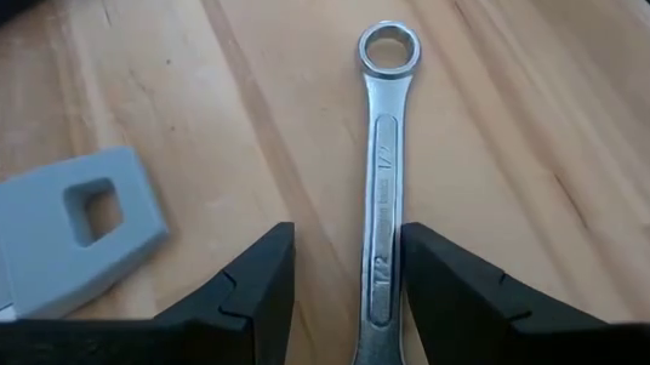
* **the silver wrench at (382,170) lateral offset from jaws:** 0.6 centimeters right
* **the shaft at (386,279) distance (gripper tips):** 1.5 centimeters
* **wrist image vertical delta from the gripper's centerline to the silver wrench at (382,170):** 1.9 centimeters up
